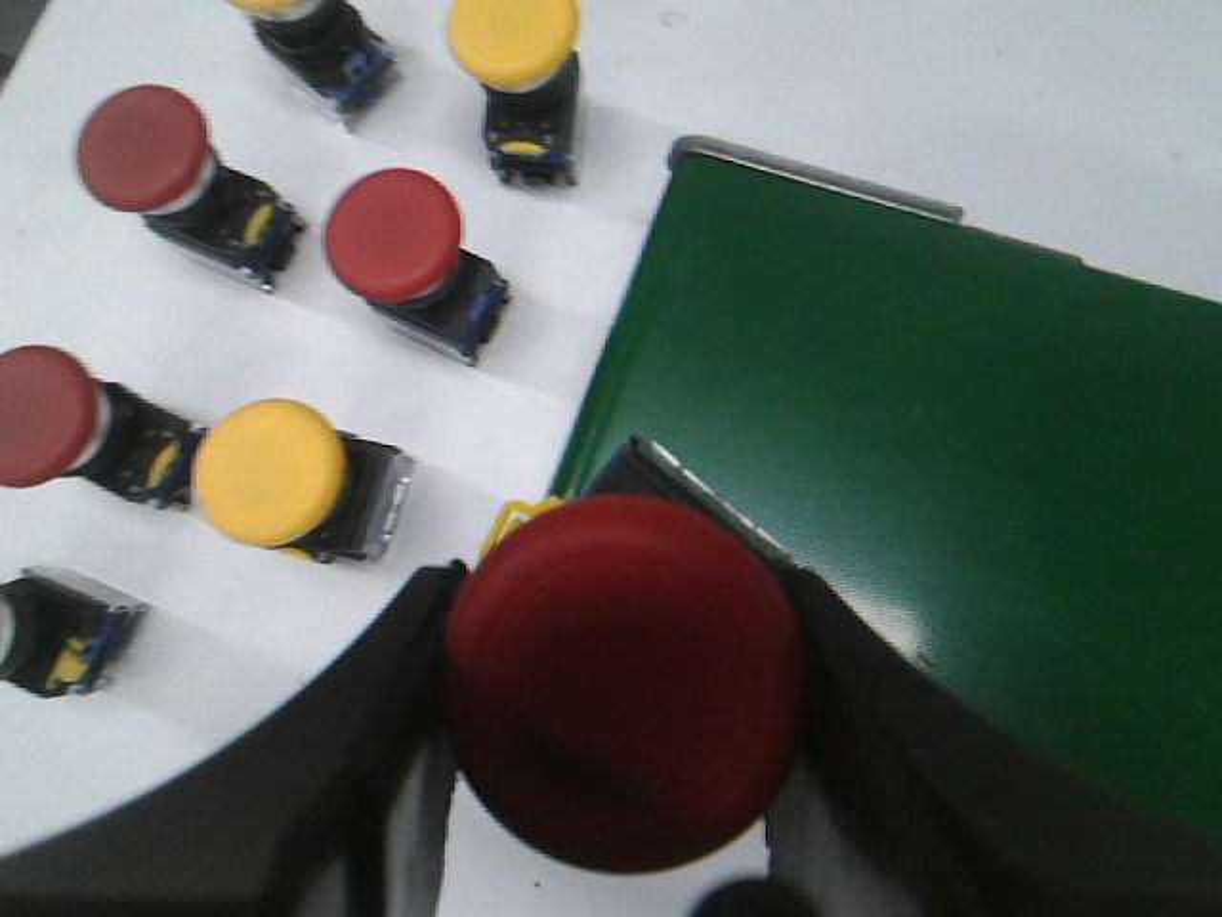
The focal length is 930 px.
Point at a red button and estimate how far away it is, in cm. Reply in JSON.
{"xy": [392, 228], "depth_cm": 25.3}
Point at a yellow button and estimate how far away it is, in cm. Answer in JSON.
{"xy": [270, 472], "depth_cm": 24.1}
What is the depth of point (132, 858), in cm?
6.0
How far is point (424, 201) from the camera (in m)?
0.254
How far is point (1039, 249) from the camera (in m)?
0.247
